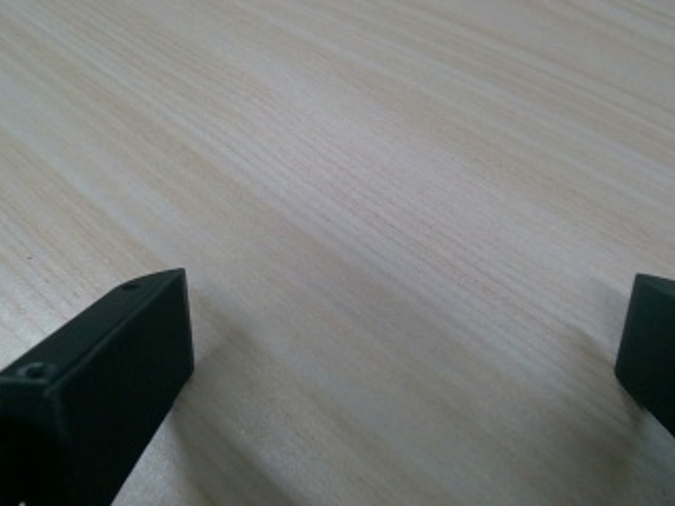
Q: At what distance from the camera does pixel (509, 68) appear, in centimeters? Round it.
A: About 14 cm
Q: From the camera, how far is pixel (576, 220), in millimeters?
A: About 113 mm
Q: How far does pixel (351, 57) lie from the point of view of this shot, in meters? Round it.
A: About 0.14 m
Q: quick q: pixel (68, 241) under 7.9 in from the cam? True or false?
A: True
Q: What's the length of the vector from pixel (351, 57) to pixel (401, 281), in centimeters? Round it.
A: About 8 cm
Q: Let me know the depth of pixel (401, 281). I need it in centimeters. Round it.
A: About 11 cm
